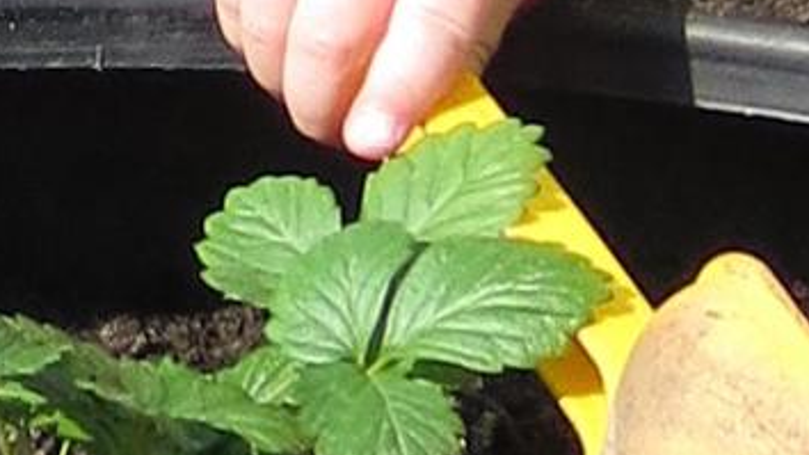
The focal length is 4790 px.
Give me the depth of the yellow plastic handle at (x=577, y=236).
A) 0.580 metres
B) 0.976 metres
B)
